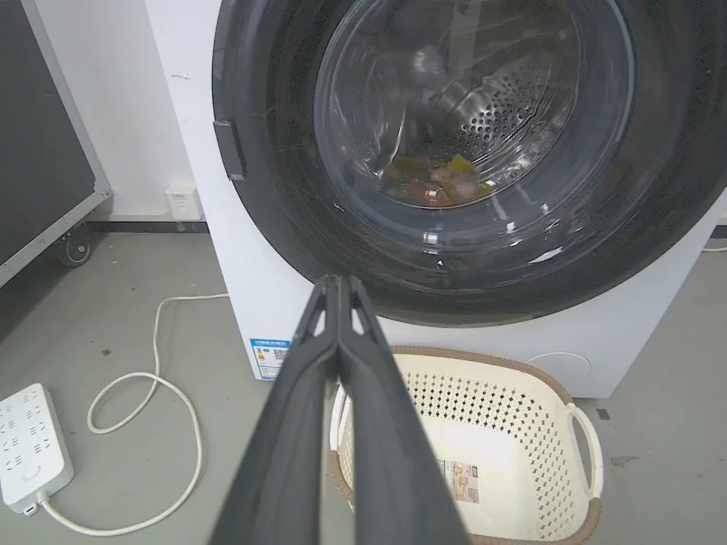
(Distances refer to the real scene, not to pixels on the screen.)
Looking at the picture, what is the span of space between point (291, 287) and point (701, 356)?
0.80m

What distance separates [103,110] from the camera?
0.93 meters

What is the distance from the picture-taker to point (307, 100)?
0.38 meters

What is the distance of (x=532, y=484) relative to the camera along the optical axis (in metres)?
0.54

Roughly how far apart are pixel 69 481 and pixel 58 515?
0.06m

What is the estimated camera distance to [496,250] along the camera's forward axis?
17.73 inches

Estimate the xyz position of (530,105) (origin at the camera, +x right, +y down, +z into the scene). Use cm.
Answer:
(17.8, -17.8, 39.8)

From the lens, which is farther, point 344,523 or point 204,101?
point 344,523

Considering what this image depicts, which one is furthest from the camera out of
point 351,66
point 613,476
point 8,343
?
point 8,343

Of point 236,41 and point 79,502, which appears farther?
point 79,502

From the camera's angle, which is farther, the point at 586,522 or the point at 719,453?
the point at 719,453

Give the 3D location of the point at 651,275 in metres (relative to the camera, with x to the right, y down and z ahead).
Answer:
(0.359, 0.004, 0.473)

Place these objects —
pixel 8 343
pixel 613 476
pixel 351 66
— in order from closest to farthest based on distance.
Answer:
1. pixel 351 66
2. pixel 613 476
3. pixel 8 343

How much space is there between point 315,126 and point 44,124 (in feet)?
2.85

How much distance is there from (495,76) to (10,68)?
3.299 ft

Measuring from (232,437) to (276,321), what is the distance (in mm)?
227

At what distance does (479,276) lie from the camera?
450 millimetres

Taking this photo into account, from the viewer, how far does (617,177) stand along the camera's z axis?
37.1 cm

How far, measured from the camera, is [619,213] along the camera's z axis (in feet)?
1.27

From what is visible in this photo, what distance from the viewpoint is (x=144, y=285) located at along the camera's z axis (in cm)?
96.0

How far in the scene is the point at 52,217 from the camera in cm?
88.7

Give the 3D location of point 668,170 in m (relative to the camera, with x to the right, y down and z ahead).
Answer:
(0.288, -0.096, 0.354)

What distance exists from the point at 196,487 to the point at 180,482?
2.9cm
